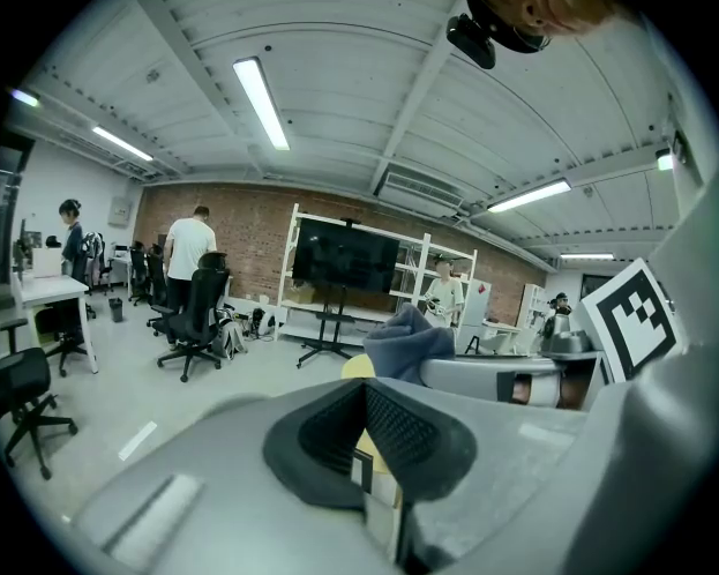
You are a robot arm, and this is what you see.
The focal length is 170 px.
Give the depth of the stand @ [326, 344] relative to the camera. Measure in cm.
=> It's roughly 237.9 centimeters from the lens.
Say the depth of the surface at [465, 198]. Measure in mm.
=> The camera is 2499 millimeters from the surface at [465, 198].
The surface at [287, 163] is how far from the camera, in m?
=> Approximately 2.536 meters.
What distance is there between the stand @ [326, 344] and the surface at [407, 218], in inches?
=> The distance is about 102.6 inches.
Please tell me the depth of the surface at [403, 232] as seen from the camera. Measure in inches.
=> Close to 121.3 inches.
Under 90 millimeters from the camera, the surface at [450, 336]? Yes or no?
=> No.
